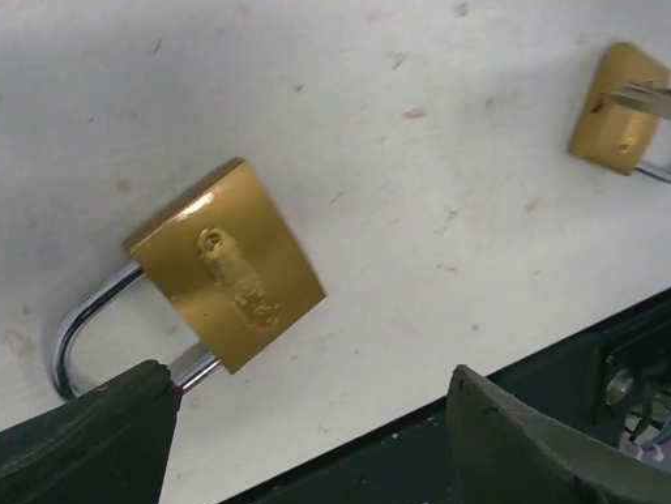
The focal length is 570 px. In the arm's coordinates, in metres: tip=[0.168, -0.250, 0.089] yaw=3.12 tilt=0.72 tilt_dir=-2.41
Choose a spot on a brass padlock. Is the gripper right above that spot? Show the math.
Brass padlock: at (216, 250)
Spot straight below the gripper: (214, 292)
Gap right in the image: about 0.002 m
Gap up in the image: about 0.014 m
Image right, in the arm's axes = (cos(yaw), sin(yaw)) = (cos(3.12), sin(3.12)) = (-1.000, 0.022)
Image up, in the arm's axes = (-sin(yaw), cos(yaw)) = (-0.022, -1.000)
Move = gap right * image right + gap up * image up = 0.002 * (-1.000, 0.022) + 0.014 * (-0.022, -1.000) = (-0.002, -0.014) m
Target = tip + move = (0.168, -0.250) + (-0.002, -0.014) = (0.166, -0.264) m
Length of the move = sqrt((-0.002)^2 + (-0.014)^2) = 0.014 m
Lined up (within 0.02 m)? 0.014 < 0.02, so yes
